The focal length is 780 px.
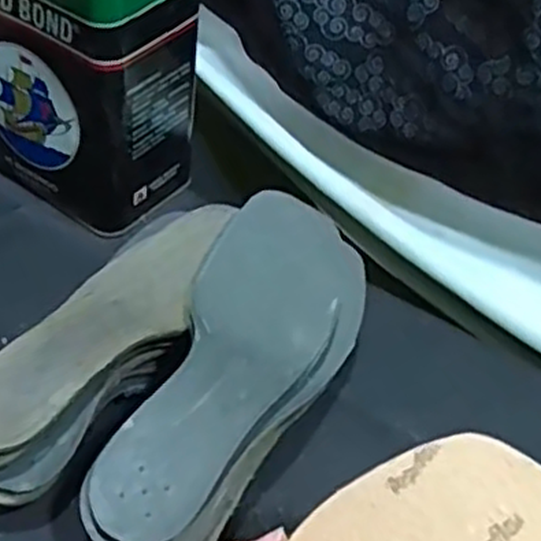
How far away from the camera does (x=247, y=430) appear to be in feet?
1.42

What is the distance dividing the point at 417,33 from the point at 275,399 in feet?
1.20

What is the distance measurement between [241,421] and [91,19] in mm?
256

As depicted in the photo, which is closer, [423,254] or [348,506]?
[348,506]

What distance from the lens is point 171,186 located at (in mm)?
627

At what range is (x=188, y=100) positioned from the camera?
0.59 metres

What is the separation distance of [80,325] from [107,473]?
4.05 inches

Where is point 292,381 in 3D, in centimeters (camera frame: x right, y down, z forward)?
(1.1, 6.4, 46.9)

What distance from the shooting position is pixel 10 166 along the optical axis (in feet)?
2.02

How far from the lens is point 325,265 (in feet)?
1.66

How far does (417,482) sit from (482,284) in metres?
0.49

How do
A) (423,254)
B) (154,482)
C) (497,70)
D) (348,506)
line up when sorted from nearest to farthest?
(348,506) < (154,482) < (497,70) < (423,254)

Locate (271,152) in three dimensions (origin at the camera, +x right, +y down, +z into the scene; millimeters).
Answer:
(0, -123, 823)

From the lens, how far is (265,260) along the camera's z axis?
509 millimetres

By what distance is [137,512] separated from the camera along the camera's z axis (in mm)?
399

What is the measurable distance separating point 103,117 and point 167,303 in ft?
0.46

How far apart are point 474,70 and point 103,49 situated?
0.30m

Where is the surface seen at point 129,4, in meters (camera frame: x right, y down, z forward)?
(-0.086, -0.162, 0.463)

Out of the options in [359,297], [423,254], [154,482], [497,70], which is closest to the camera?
[154,482]

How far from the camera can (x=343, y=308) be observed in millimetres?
501

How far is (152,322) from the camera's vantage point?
489 millimetres

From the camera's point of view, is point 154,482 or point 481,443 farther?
point 154,482

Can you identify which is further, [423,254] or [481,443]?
[423,254]
